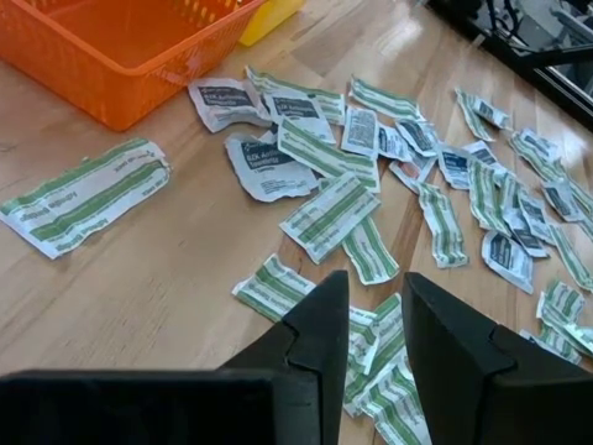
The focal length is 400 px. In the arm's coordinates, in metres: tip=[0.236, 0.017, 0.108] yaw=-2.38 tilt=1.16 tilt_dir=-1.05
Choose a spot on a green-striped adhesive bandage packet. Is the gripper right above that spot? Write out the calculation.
Green-striped adhesive bandage packet: pixel (79, 202)
Spot straight below the gripper: (242, 414)
Offset right in the image ≈ -0.102 m
Offset up in the image ≈ 0.085 m
Image right, in the arm's axes = (cos(yaw), sin(yaw)) = (cos(-2.38), sin(-2.38)) = (-0.724, -0.690)
Image up, in the arm's axes = (-sin(yaw), cos(yaw)) = (0.690, -0.724)
Move = offset right × image right + offset up × image up = -0.102 × (-0.724, -0.690) + 0.085 × (0.690, -0.724) = (0.132, 0.009) m
Target = tip + move = (0.236, 0.017) + (0.132, 0.009) = (0.368, 0.026) m
Length of the move = √(0.132² + 0.009²) = 0.132 m
Lined up (within 0.02 m)? 0.132 ≥ 0.02, so no
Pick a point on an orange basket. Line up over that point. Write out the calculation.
Orange basket: pixel (140, 41)
Spot straight below the gripper: (242, 414)
Offset right in the image ≈ -0.121 m
Offset up in the image ≈ 0.226 m
Image right, in the arm's axes = (cos(yaw), sin(yaw)) = (cos(-2.38), sin(-2.38)) = (-0.724, -0.690)
Image up, in the arm's axes = (-sin(yaw), cos(yaw)) = (0.690, -0.724)
Move = offset right × image right + offset up × image up = -0.121 × (-0.724, -0.690) + 0.226 × (0.690, -0.724) = (0.244, -0.080) m
Target = tip + move = (0.236, 0.017) + (0.244, -0.080) = (0.480, -0.063) m
Length of the move = √(0.244² + (-0.080)²) = 0.257 m
Lined up before moving (within 0.02 m)? 0.257 ≥ 0.02, so no
